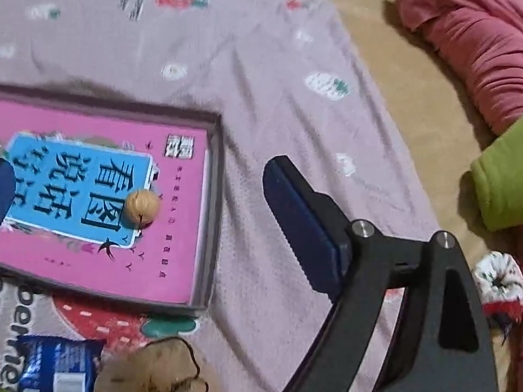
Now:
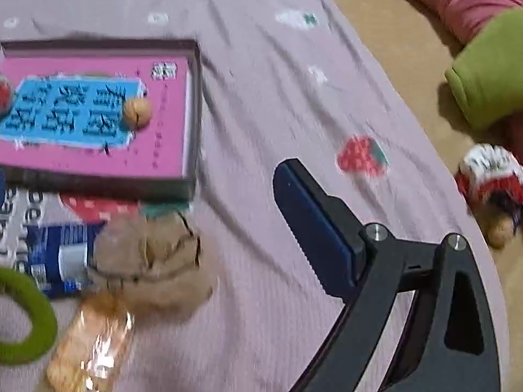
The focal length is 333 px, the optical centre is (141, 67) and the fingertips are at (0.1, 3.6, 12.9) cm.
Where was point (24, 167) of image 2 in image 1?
[10, 262]
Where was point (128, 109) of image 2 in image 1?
[131, 206]
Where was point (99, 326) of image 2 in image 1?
out of view
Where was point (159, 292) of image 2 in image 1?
out of view
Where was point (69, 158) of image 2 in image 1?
[64, 254]
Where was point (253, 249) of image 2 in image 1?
[262, 386]
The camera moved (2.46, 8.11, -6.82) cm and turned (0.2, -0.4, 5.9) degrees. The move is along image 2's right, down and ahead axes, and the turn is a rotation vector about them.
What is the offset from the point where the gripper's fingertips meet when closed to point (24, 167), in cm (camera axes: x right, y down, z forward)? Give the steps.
Match in image 1: (10, 262)
Lens distortion: too large to triangulate
Depth by eye ~ 28.6 cm
Right of the camera ~ -10.9 cm
Down from the camera ~ 9.3 cm
From the fingertips = (right, down, depth) - fingertips = (-10.9, 9.3, 28.6) - (0.1, 3.6, 12.9) = (-11.0, 5.7, 15.7) cm
Between the fingers? no
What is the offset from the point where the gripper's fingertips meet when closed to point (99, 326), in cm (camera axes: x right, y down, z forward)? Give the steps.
Match in image 1: out of view, so can't triangulate
Depth by eye ~ 16.0 cm
Right of the camera ~ -2.6 cm
Down from the camera ~ 16.2 cm
From the fingertips = (right, down, depth) - fingertips = (-2.6, 16.2, 16.0) - (0.1, 3.6, 12.9) = (-2.7, 12.6, 3.1) cm
Between the fingers? no
